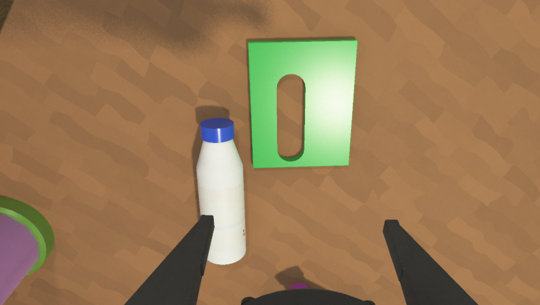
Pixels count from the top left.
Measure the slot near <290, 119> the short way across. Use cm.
2.6
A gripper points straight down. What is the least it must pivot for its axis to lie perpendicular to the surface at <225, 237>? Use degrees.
9
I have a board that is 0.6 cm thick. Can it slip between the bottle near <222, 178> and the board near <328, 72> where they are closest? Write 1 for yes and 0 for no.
1
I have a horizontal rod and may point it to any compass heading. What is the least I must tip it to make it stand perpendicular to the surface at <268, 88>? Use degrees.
90
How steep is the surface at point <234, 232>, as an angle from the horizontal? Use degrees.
33
